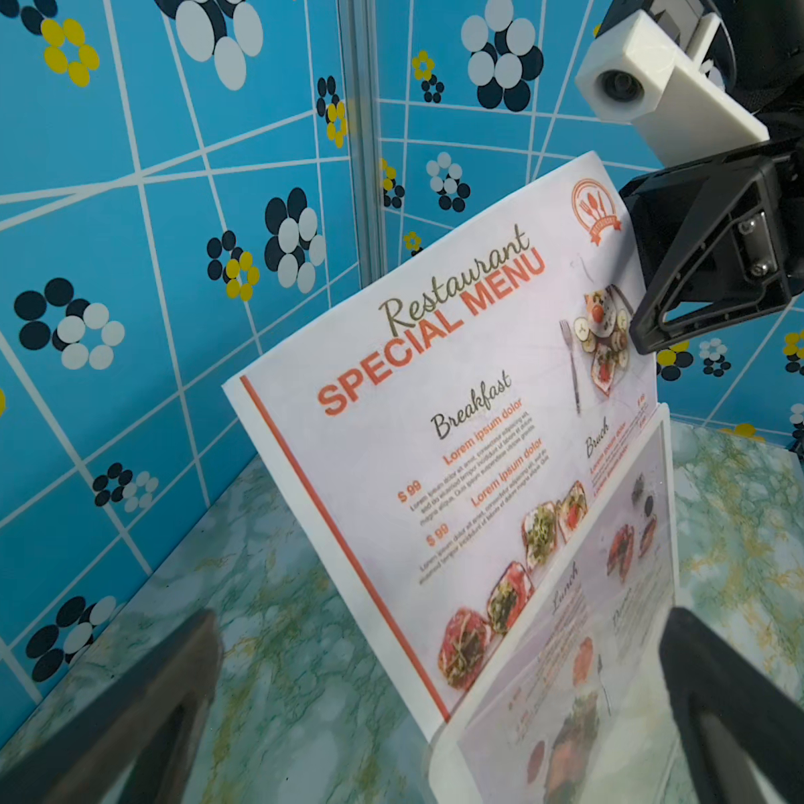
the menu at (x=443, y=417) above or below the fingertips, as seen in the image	above
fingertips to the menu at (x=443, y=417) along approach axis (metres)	0.068
